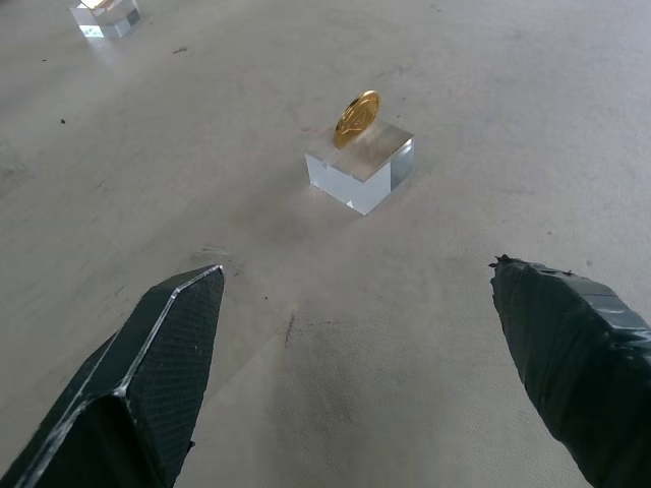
Based on this photo, what's the distance between the coin located at (356, 119) and the spot at (455, 450)?
109 millimeters
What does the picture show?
A gold coin-like disc stands upright on a clear block on a grey surface, with two dark gripper fingers in the foreground and part of another clear block at the top left.
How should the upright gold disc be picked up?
Grip it gently by its flat faces and lift it straight up without knocking what it stands on.
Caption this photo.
A gripper approaches a gold disc standing on a clear block.
Estimate the camera's range to the spot at (455, 450).
92 millimeters
How much farther into the scene does the coin located at (356, 119) lie than the spot at (609, 325)?
81 millimeters
dist the spot at (324, 333) to the spot at (399, 277)?
30 millimeters
